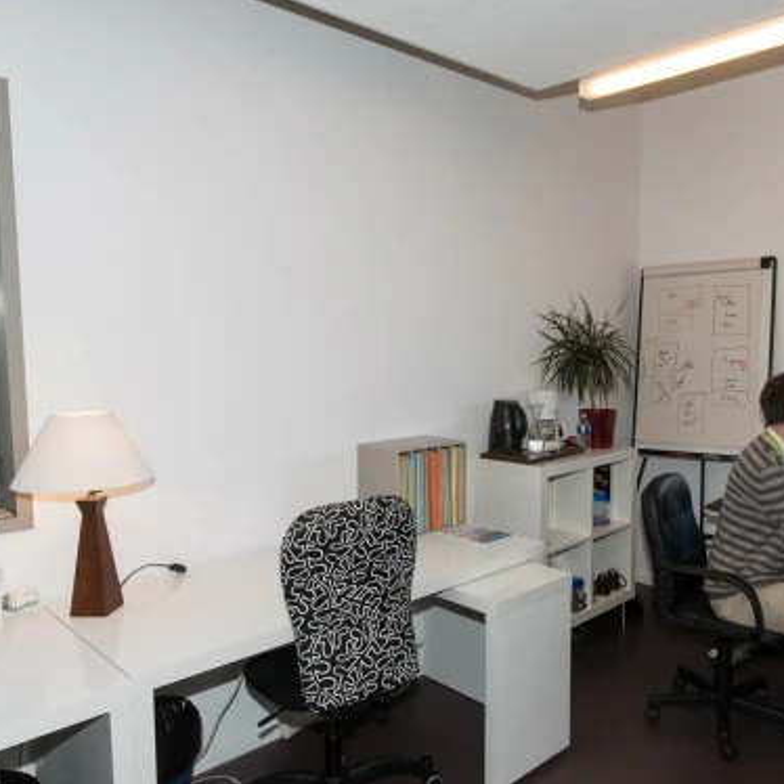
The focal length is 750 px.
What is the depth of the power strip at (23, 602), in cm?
212.2
